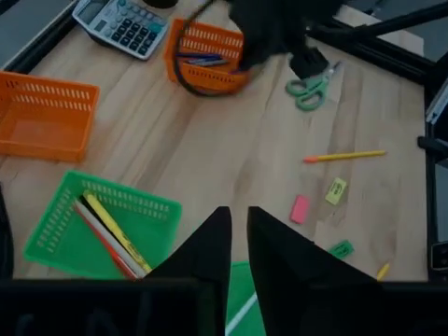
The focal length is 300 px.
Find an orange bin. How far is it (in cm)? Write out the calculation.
Position in the image: (29, 116)
Opposite edges: (20, 155), (33, 76)
Size in the image = √((33 - 20)² + (155 - 76)²) = 80 px
Real size ≈ 11.5 cm
Depth = focal length × real size / size in the image = 300 × 11.5 / 80 = 43.1 cm
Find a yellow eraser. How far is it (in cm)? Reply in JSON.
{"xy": [338, 186], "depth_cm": 51.3}
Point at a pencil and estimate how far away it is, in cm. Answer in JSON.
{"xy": [313, 159], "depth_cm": 52.6}
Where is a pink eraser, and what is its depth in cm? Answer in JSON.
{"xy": [301, 204], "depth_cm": 48.5}
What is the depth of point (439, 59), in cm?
66.3
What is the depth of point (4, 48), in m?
1.504
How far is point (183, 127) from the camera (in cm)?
50.8
